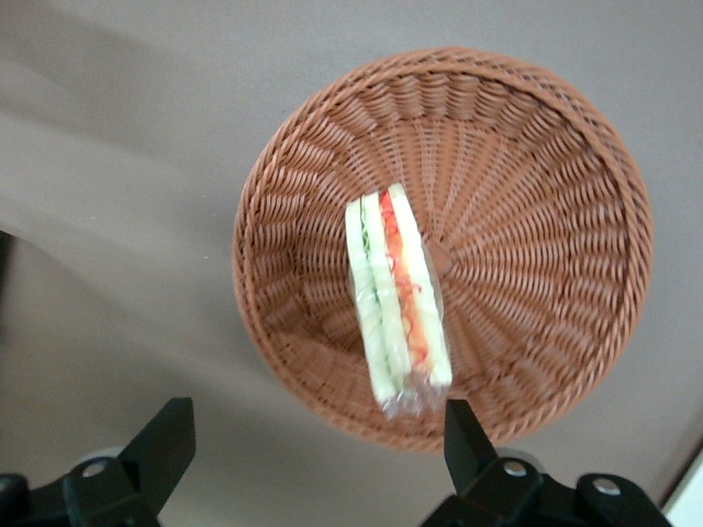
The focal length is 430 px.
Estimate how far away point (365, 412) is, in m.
0.343
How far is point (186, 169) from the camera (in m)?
0.350
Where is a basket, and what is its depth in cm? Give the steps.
Pixel: (549, 187)
Opposite edges: (332, 84), (554, 417)
Size in the image = √((554 - 332)² + (417 - 84)²) = 400 px
Real size ≈ 28.4 cm
Distance from the camera = focal length · real size / size in the image = 430 · 28.4 / 400 = 30.5 cm
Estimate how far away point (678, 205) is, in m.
0.327
